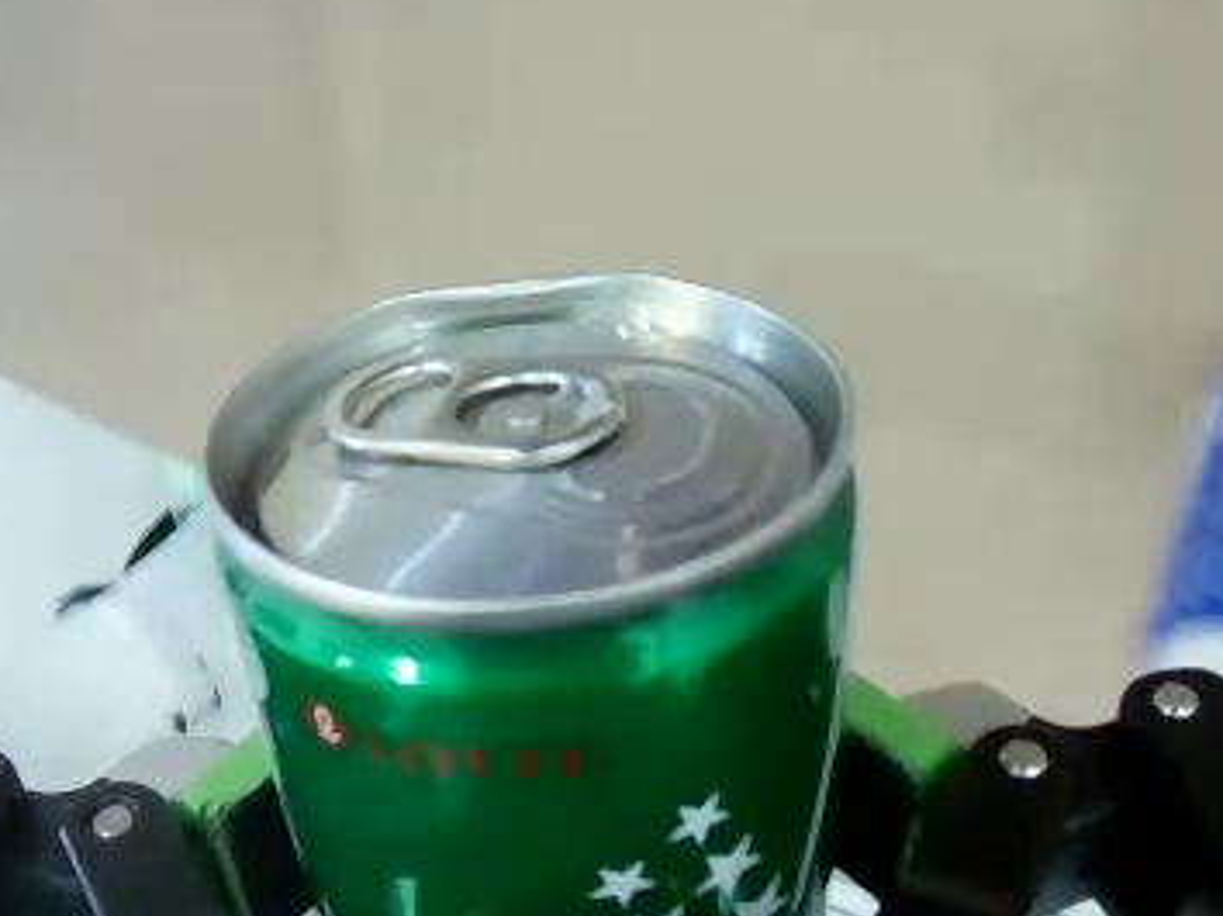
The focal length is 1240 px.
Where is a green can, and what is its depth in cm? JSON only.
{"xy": [537, 520], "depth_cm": 9.2}
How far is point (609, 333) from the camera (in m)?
0.12
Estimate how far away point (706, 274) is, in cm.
41.1
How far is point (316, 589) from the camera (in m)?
0.09
